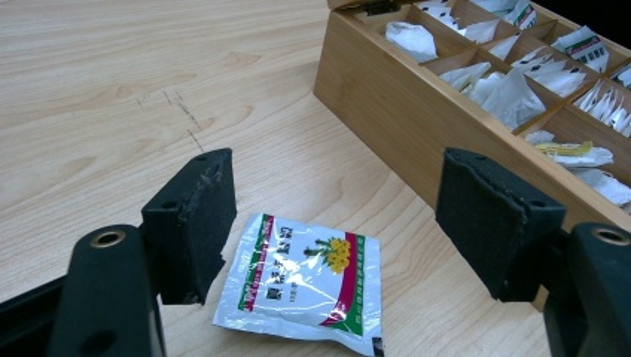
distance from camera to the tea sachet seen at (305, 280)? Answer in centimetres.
17.0 centimetres
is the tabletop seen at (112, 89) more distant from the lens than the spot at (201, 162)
yes
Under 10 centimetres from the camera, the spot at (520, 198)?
yes
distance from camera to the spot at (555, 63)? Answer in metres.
0.241 metres
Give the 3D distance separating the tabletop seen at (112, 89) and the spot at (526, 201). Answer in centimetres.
27.9 centimetres
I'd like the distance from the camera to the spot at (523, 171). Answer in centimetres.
16.7 centimetres
